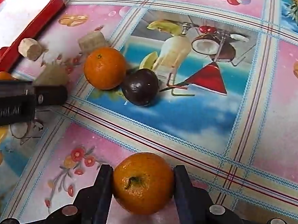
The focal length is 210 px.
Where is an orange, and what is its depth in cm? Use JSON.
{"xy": [142, 188], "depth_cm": 9.8}
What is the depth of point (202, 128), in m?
0.146
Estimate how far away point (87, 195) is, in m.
0.088
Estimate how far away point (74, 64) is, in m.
0.206
